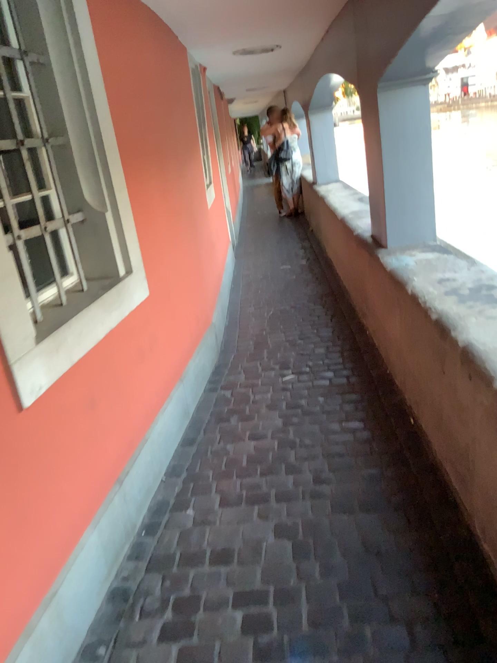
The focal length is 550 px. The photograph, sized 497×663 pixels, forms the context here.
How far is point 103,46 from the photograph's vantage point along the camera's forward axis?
6.97 ft

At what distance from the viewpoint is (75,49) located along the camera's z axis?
1.96m

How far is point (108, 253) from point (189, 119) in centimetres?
167

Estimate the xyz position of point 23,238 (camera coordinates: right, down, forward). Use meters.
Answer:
(-0.69, -0.27, 1.70)

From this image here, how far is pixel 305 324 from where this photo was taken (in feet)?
12.7

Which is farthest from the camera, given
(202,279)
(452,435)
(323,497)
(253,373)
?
(202,279)

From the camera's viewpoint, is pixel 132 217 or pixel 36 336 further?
pixel 132 217

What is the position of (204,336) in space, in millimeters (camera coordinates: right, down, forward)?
(-269, 78, 3447)

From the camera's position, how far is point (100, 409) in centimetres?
190

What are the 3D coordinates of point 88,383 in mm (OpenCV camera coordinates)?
(-531, 197, 1828)

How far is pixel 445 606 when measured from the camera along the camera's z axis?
1552 mm

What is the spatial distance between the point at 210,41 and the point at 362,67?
1.39 m

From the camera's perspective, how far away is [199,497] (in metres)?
2.19

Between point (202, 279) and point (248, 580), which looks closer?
point (248, 580)

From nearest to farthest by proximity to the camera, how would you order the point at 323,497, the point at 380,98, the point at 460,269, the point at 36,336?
1. the point at 36,336
2. the point at 323,497
3. the point at 460,269
4. the point at 380,98

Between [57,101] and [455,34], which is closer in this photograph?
[57,101]

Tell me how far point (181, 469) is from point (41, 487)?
3.11 feet

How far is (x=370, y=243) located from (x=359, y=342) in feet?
2.07

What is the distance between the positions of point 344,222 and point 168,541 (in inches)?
132

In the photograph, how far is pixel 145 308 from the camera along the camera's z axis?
2.38 metres

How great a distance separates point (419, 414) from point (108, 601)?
142cm

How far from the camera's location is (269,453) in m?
2.40

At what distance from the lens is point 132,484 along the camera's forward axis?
2.05m
